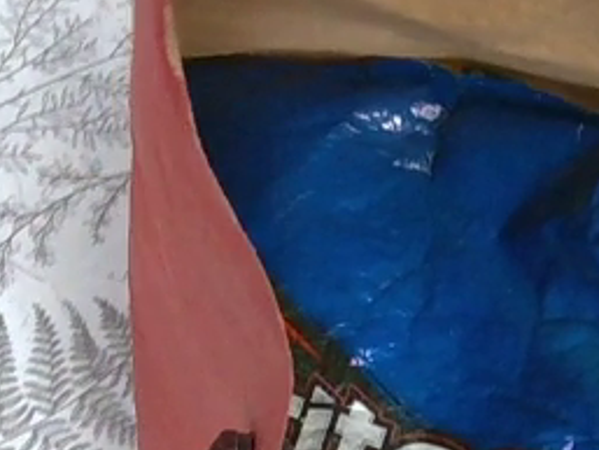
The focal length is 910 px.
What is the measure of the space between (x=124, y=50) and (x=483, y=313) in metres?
0.205

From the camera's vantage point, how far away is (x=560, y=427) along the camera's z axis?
0.709ft

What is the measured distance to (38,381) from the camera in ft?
1.206

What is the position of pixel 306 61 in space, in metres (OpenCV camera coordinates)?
(0.002, -0.040, 0.234)

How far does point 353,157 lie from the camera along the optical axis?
227 millimetres

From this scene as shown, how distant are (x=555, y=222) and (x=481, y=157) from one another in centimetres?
2.4

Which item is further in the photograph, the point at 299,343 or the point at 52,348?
the point at 52,348

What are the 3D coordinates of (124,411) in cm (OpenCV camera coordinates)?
(-7.2, 7.7, 36.6)

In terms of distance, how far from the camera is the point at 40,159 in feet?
1.207

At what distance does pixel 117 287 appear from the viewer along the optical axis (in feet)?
1.204

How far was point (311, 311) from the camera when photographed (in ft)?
0.745

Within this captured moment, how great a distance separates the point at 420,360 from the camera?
0.223m

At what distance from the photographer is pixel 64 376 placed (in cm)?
36.7

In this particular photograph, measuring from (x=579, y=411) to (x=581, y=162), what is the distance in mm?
60

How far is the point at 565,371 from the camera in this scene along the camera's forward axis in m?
0.218

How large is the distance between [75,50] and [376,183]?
187mm

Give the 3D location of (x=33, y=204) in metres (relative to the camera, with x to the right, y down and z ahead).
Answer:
(-0.108, -0.008, 0.368)

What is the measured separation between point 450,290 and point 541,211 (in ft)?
0.095

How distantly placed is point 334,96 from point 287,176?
0.075 ft

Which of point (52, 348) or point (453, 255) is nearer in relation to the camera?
point (453, 255)
